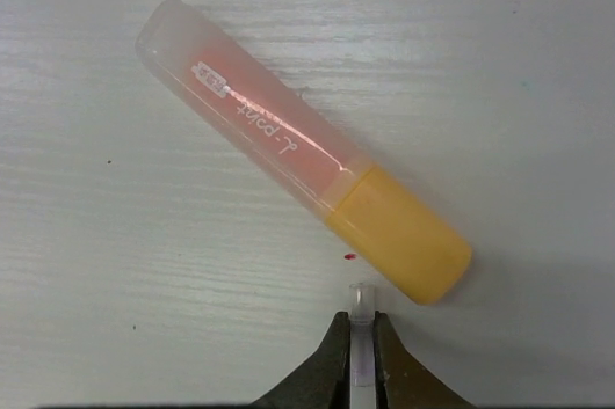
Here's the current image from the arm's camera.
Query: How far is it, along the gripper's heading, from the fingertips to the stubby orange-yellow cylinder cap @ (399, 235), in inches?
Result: 0.4 inches more.
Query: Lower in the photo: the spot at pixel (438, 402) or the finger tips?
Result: In the photo, the spot at pixel (438, 402) appears lower than the finger tips.
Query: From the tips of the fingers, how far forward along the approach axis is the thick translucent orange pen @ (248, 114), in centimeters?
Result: 3.6 centimeters forward.
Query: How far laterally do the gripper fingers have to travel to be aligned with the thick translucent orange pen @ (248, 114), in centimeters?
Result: Looks like 3.2 centimeters to the left.
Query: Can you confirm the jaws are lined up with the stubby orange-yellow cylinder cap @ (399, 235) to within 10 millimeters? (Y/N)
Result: N
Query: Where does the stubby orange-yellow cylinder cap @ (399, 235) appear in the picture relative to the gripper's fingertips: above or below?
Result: The stubby orange-yellow cylinder cap @ (399, 235) appears above the gripper's fingertips in the picture.
